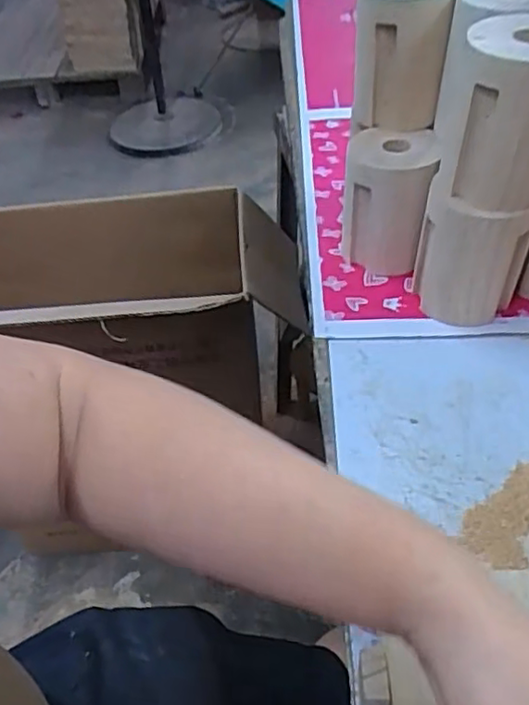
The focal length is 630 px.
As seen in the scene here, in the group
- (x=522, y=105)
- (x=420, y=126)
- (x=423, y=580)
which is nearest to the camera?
(x=423, y=580)

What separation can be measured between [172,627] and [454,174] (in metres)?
0.41

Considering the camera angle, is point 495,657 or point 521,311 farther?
point 521,311

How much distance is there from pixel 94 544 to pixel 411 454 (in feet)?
2.77

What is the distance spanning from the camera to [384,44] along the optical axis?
55.0 centimetres

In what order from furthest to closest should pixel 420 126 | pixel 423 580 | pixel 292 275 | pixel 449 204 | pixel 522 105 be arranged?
1. pixel 292 275
2. pixel 420 126
3. pixel 449 204
4. pixel 522 105
5. pixel 423 580

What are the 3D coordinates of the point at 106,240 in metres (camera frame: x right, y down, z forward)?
(-0.254, -0.175, 1.015)

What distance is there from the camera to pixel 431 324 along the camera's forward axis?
53.9 centimetres

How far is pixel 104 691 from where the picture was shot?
395 millimetres

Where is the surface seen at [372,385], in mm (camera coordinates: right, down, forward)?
(83, 27, 495)

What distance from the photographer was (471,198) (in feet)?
1.61

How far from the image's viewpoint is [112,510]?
0.26m

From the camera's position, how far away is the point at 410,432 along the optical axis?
0.46 meters

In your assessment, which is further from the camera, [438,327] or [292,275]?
[292,275]

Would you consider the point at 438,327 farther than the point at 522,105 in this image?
Yes

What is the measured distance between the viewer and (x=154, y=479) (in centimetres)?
25.4

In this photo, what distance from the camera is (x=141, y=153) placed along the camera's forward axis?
7.793 feet

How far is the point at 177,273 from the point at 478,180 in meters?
0.63

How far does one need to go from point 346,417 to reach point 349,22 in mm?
899

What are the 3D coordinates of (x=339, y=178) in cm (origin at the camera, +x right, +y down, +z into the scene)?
(8.0, -18.7, 71.9)

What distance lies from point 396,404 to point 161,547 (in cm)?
26.6

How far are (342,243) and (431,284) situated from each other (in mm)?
111

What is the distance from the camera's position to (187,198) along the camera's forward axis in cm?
94.9
